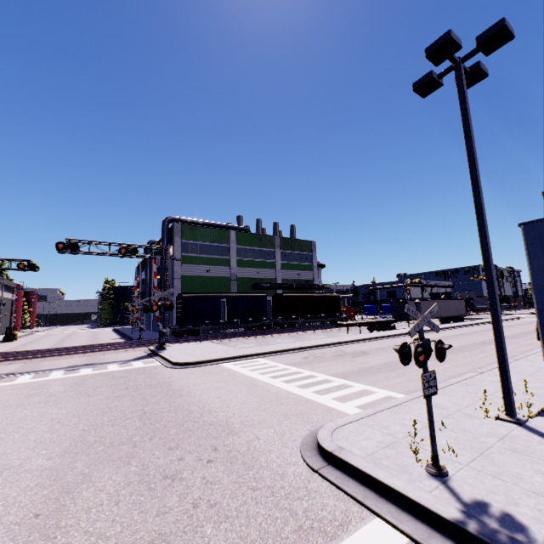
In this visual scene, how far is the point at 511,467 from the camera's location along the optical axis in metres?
4.80

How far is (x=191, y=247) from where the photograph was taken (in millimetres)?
37375

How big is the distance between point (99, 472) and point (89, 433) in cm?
238

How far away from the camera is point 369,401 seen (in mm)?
9133

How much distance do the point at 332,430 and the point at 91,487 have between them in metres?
5.04

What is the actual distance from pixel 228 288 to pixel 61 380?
84.9ft

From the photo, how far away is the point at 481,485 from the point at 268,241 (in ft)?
134

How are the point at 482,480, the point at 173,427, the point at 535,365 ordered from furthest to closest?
the point at 535,365
the point at 173,427
the point at 482,480

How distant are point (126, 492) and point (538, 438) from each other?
329 inches

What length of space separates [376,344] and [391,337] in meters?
4.82

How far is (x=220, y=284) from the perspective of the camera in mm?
38781

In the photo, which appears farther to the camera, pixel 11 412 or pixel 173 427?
pixel 11 412

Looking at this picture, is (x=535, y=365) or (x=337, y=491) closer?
(x=337, y=491)

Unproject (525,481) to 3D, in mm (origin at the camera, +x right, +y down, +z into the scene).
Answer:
(4110, 3394, 4406)

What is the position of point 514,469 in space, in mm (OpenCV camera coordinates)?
(4217, 3434, 4727)

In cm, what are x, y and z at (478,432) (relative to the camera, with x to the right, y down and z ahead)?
(465, 361, 613)

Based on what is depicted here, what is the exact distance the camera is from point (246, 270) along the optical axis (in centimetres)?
4131

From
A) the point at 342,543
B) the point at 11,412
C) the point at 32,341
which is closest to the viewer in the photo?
the point at 342,543

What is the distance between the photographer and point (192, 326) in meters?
30.8

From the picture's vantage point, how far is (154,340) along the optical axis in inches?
1139

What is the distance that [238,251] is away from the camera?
41.2m

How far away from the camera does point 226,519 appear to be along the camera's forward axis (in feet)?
13.8

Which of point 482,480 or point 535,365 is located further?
point 535,365
